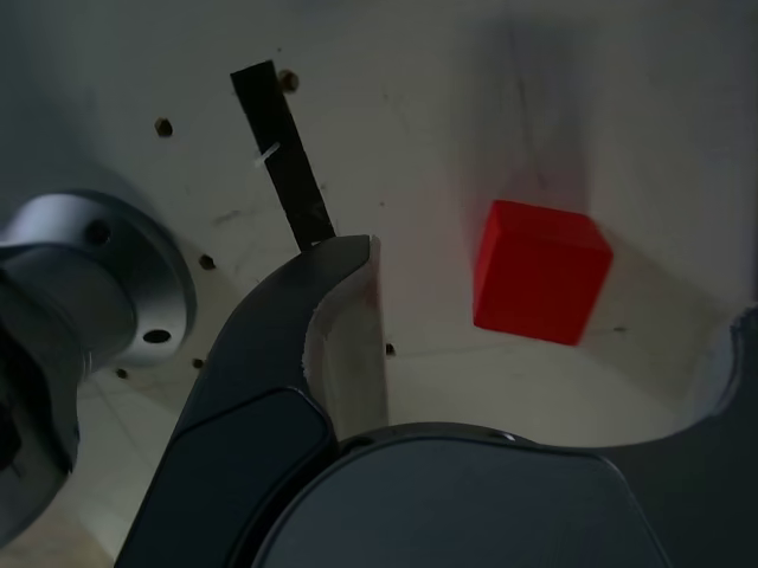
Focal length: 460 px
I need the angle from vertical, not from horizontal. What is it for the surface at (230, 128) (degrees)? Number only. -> 90
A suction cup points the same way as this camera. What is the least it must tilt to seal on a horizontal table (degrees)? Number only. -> 30
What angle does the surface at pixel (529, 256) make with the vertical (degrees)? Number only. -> 87
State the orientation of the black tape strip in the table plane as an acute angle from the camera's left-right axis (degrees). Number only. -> 72
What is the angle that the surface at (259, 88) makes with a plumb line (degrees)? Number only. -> 90
